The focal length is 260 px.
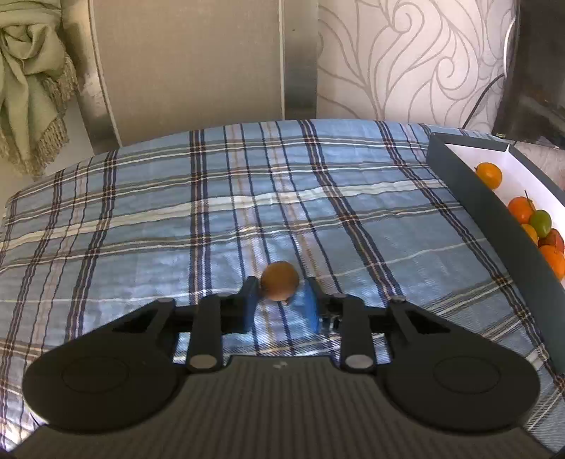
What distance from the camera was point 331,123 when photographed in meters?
0.303

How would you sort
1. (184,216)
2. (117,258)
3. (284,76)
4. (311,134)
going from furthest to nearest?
1. (284,76)
2. (311,134)
3. (184,216)
4. (117,258)

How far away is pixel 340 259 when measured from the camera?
0.618ft

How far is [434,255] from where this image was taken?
18.7 cm

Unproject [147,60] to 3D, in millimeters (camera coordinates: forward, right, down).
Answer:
(301, -200, -240)

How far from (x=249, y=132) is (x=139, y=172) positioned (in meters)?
0.129

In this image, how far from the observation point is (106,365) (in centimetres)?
5.1

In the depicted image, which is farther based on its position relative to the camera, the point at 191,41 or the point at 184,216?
the point at 191,41

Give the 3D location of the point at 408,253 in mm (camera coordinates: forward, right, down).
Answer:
(189, 98, 24)

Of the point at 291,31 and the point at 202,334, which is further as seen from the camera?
the point at 291,31

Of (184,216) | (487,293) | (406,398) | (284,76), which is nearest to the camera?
(406,398)

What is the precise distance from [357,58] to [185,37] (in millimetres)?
296

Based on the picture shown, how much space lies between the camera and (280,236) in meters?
0.207

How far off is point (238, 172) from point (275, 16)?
0.249 m

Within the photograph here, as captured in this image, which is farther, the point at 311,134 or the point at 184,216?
the point at 311,134

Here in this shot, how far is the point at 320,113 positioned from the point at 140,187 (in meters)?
0.351

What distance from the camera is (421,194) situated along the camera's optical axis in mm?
248

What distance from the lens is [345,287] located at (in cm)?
17.0

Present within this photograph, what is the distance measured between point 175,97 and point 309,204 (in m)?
0.283

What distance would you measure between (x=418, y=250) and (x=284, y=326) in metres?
0.122

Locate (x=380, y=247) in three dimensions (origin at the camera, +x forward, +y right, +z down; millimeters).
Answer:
(195, 76, 20)

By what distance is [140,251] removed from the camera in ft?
0.639

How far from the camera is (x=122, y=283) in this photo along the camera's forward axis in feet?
0.558
